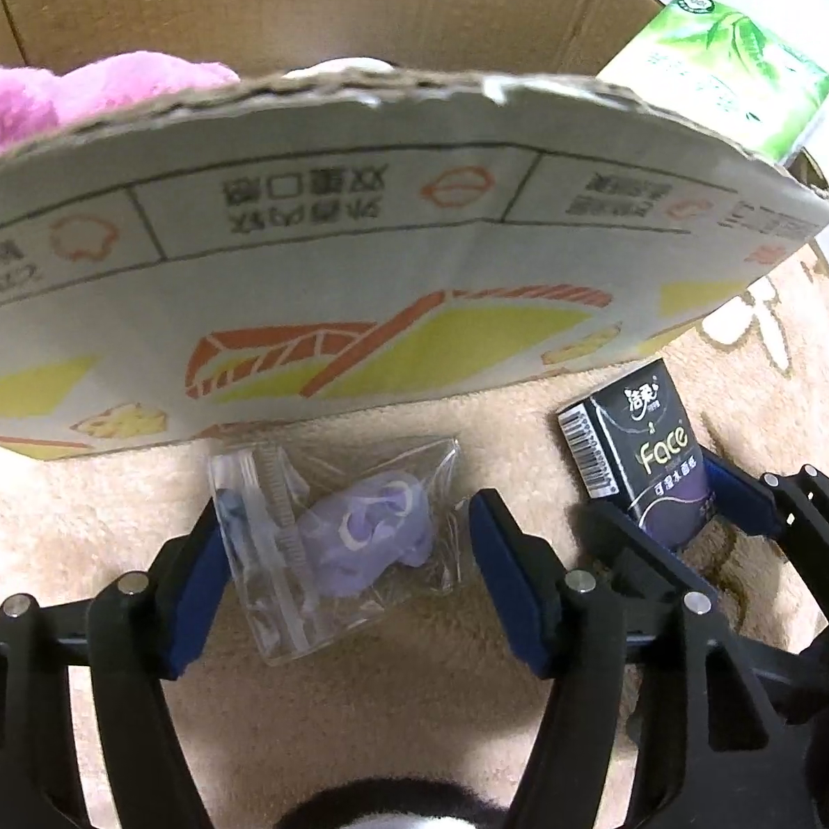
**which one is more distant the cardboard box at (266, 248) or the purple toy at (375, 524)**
purple toy

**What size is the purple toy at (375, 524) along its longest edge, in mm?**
35

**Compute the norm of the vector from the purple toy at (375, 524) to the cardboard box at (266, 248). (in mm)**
83

